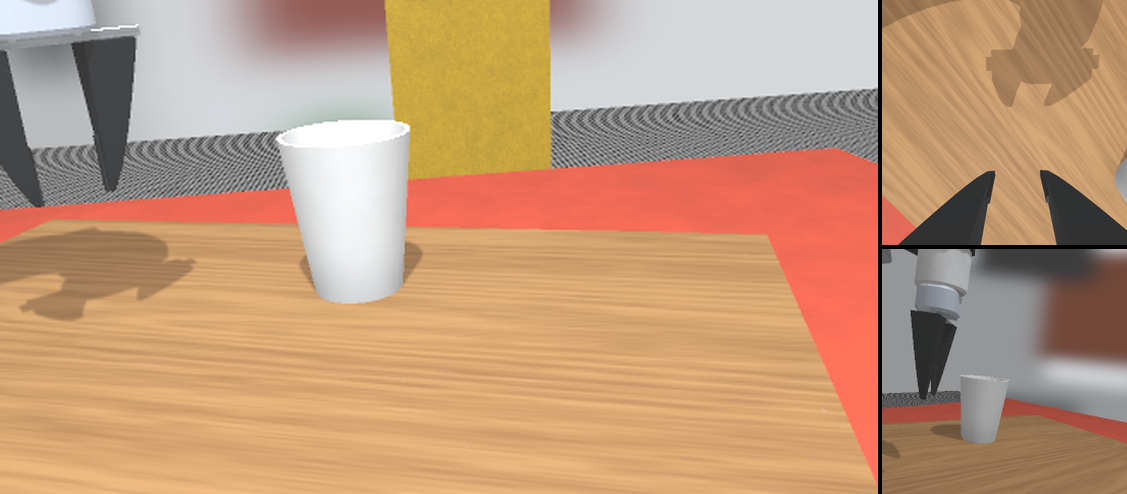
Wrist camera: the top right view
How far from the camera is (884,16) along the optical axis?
23.0cm

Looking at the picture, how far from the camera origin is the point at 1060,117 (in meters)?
0.246

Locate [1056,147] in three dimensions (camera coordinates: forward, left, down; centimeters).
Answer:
(25.5, -6.7, 3.3)

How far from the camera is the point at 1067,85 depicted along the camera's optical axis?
9.33 inches

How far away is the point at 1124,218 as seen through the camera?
0.274 m

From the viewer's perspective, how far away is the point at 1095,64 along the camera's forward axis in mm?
230

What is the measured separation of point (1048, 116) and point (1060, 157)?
0.058 meters

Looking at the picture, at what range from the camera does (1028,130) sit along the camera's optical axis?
252 mm

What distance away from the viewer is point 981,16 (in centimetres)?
22.5

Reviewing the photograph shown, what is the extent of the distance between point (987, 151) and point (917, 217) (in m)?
0.138

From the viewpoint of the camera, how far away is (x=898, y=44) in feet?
0.776

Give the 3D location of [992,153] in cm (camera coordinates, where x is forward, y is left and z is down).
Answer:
(26.1, 1.6, 4.0)

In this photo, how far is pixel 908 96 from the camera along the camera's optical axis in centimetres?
24.9

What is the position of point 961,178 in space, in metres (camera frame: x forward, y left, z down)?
(0.271, 0.056, 0.074)

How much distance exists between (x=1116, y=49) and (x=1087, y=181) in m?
0.169
